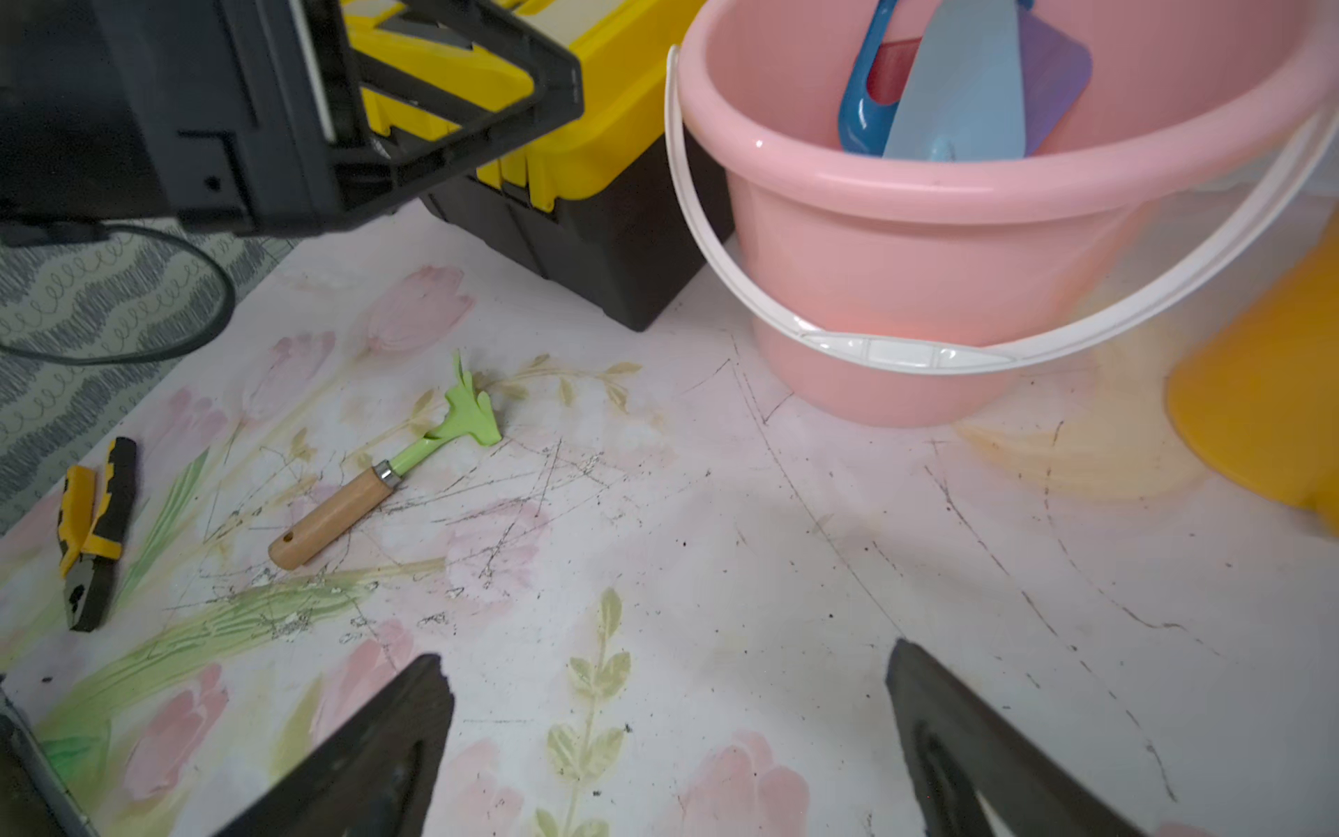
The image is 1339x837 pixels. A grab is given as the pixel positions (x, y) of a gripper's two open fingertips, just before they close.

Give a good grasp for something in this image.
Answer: [[390, 525], [401, 443]]

